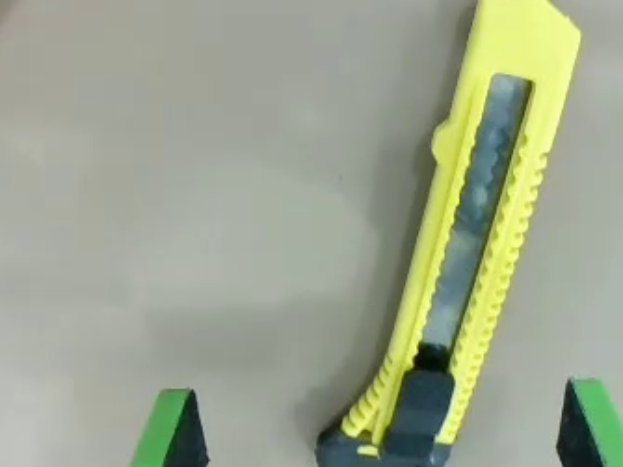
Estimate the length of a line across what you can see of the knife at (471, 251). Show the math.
Physical size ≈ 2.5 cm
Endpoints: (418, 232), (516, 268)
Size in the image = √((516 − 418)² + (268 − 232)²) = 104 px
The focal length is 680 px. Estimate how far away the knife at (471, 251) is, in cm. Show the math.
Depth = focal length × physical size ÷ size in the image = 680 × 2.5 ÷ 104 = 16.3 cm
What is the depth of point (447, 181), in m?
0.147
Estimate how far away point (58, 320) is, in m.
0.173
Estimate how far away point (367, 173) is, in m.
0.153
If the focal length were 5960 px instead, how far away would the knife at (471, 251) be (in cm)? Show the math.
Depth = focal length × physical size ÷ size in the image = 5960 × 2.5 ÷ 104 = 143.3 cm
